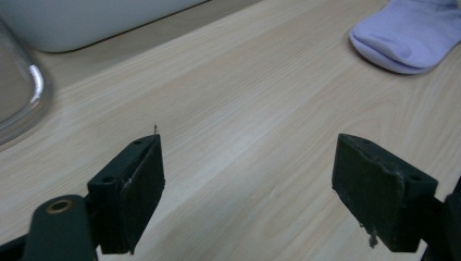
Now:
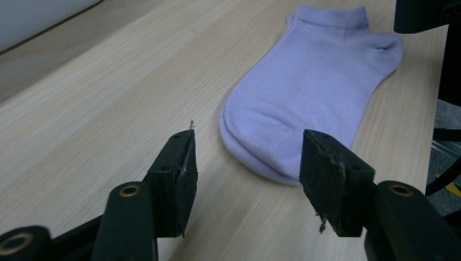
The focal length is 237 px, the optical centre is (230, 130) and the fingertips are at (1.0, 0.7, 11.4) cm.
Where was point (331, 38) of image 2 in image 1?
[425, 8]
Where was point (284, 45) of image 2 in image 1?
[388, 9]
